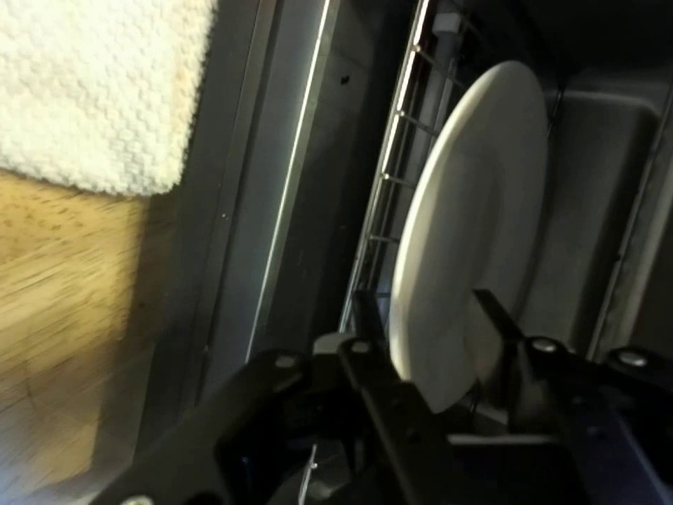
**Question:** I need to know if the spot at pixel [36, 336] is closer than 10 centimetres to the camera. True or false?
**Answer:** False

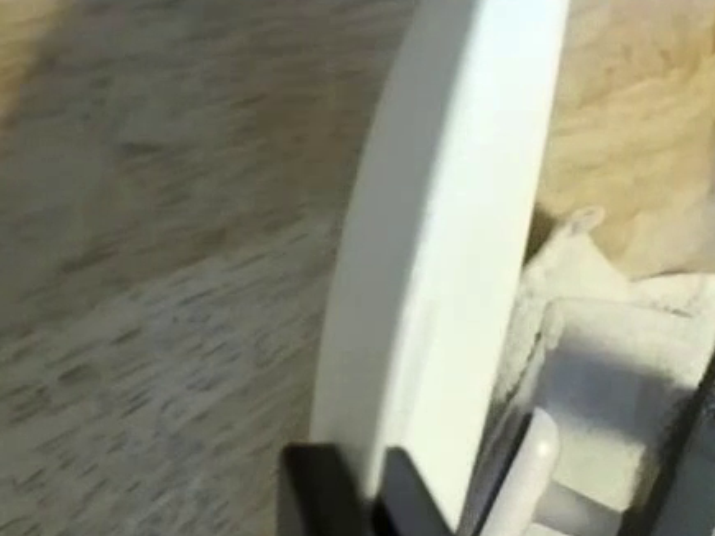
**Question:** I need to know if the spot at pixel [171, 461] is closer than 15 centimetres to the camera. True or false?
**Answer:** False

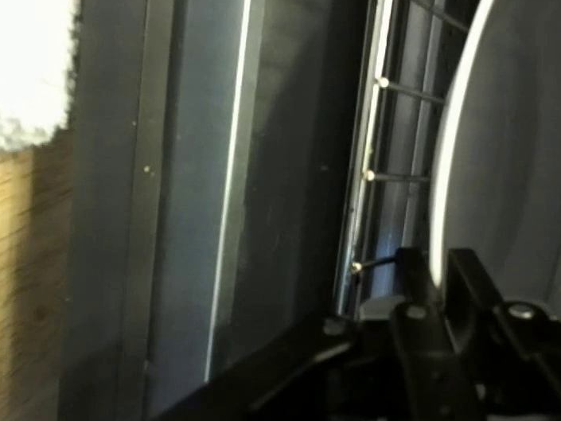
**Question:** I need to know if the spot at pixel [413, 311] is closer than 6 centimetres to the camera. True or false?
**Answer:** False

